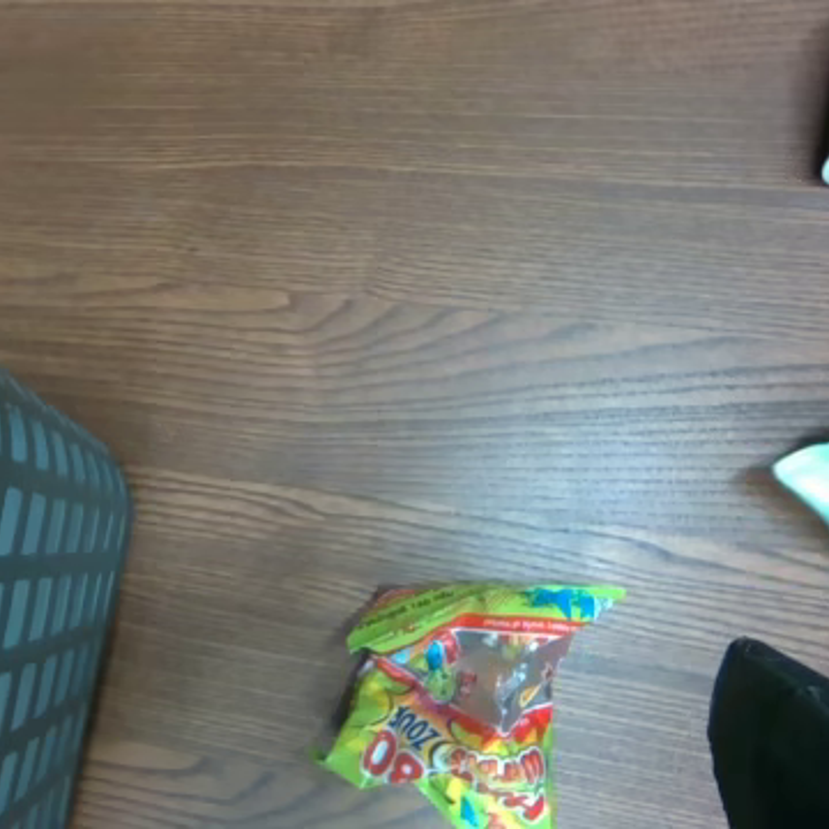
[request] How far is the snack packet @ (445, 733) displaced sideways from the gripper fingers?
[reply] right by 0.072 metres
[request] How far ahead of the fingertips, along the gripper's axis, is the snack packet @ (445, 733)?
[reply] approx. 0.204 metres
[request] How far is the snack packet @ (445, 733) from the tool's pointing line, up or down, in the wrist camera image?
[reply] down by 0.245 metres
